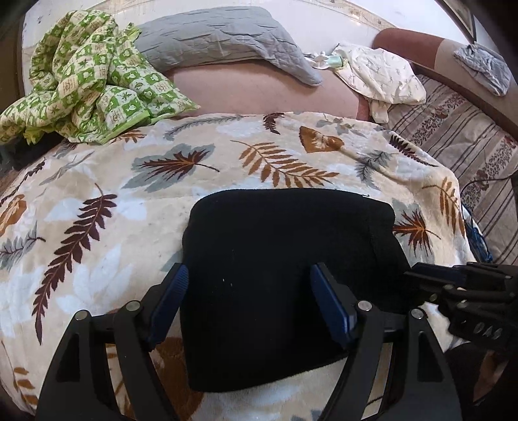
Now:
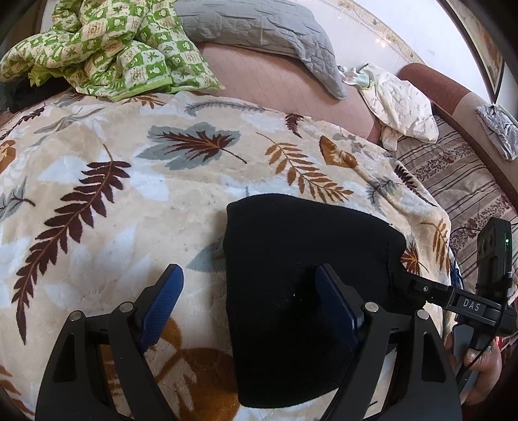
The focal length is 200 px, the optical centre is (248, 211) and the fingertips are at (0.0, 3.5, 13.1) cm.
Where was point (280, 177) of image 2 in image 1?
[253, 177]
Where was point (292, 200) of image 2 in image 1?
[246, 193]
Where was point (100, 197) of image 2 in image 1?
[95, 225]
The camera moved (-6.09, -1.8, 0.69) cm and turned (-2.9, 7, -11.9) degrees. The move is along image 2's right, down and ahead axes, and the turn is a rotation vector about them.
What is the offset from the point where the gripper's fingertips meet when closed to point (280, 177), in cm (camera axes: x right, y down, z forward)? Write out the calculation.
Same point in image 1: (253, 177)
Lens distortion: small
With the camera's turn undone = (253, 177) rotated by (2.9, -7, 11.9) degrees = (237, 166)
Parallax in x = 237 - 280 = -43 px
Pixels from centre = 237 - 248 = -11 px
Depth = (focal length * move right - pixels from centre * move ahead) / parallax = (200 * (-6.09) - (-11) * 0.69) / (-43) = (-1218 - (-7.59)) / (-43) = -1210.41 / (-43) = 28.1 cm
Right of the camera = (x - centre x) * depth / focal length = (280 - 248) * 28.1 / 200 = 4.5 cm
Down from the camera = (y - centre y) * depth / focal length = (177 - 211) * 28.1 / 200 = -4.8 cm
Offset = (right, down, depth) - fingertips = (4.5, -4.8, 28.1) - (0.0, 3.5, 13.1) = (4.5, -8.3, 15.0) cm
Between the fingers? no
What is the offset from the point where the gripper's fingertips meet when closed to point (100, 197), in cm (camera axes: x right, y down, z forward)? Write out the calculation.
Same point in image 1: (95, 225)
Lens distortion: too large to triangulate
Depth ~ 15.9 cm
Right of the camera ~ -14.7 cm
Down from the camera ~ -1.4 cm
Offset = (right, down, depth) - fingertips = (-14.7, -1.4, 15.9) - (0.0, 3.5, 13.1) = (-14.7, -4.9, 2.8) cm
Between the fingers? no
